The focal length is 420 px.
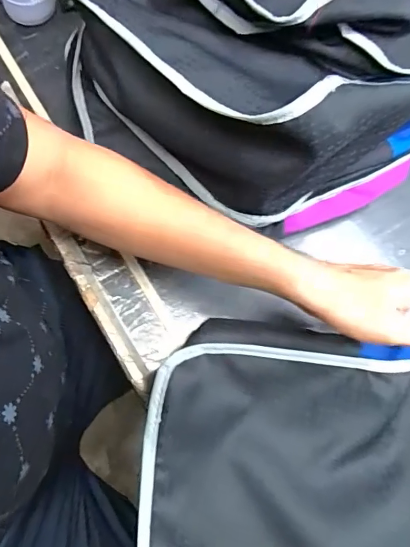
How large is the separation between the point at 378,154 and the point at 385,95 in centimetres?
14.1

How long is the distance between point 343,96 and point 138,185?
183 mm

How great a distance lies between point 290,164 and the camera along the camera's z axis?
1.259 ft

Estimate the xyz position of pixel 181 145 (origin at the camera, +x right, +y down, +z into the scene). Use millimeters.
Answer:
(-29, -129, 431)

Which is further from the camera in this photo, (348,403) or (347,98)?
(348,403)

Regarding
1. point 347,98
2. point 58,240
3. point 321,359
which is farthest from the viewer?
point 58,240

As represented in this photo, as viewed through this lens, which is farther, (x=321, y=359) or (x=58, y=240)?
(x=58, y=240)

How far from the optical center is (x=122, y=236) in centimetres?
40.0

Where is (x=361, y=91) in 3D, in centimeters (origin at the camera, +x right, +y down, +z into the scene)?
(12.5, -15.4, 39.3)

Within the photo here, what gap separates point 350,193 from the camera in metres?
0.528

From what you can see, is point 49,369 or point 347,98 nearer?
point 347,98

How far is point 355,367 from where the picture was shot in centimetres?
42.8

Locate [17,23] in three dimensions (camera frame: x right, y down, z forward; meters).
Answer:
(-0.273, -0.359, 0.573)

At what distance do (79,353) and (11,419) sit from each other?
16.0 centimetres

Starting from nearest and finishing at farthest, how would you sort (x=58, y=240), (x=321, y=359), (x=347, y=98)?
(x=347, y=98) → (x=321, y=359) → (x=58, y=240)

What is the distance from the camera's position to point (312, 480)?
0.416 m

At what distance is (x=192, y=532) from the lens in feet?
1.233

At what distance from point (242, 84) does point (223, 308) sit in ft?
0.794

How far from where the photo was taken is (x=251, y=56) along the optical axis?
418 mm

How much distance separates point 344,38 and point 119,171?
248 mm

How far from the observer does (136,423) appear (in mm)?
1218

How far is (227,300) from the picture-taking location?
20.02 inches

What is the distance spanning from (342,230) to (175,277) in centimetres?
21.8
